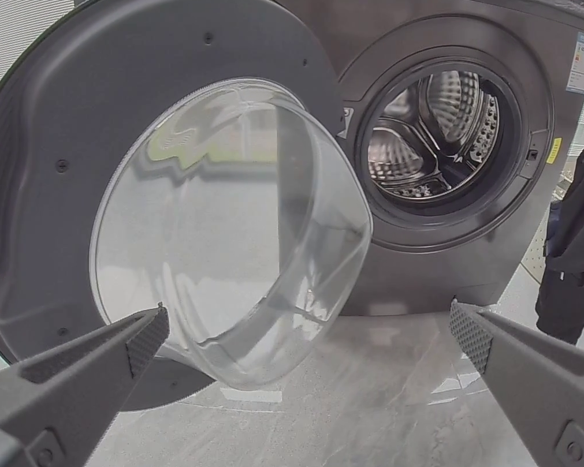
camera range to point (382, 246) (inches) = 24
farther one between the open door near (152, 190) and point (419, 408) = point (419, 408)
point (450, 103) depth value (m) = 0.68
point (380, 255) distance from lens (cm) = 62
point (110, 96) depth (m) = 0.15
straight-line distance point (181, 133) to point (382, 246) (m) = 0.49
